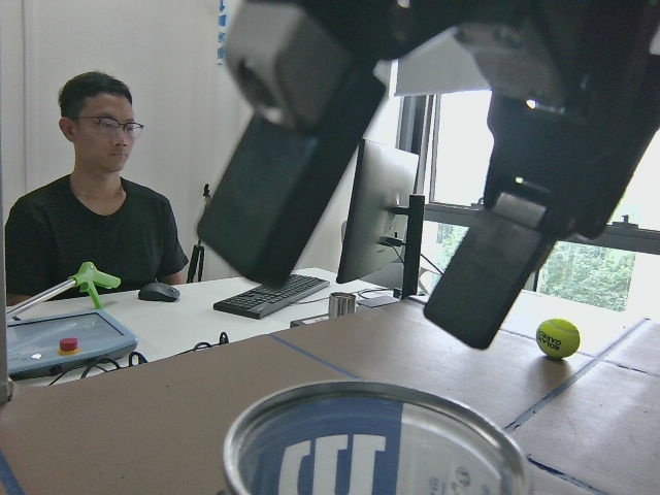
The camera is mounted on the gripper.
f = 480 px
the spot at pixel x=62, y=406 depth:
52.4 cm
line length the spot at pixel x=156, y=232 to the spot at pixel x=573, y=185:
139.3 cm
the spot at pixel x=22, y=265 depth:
119.1 cm
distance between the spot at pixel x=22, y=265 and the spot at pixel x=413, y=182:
104.6 cm
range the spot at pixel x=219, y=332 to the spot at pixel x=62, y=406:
55.2 cm
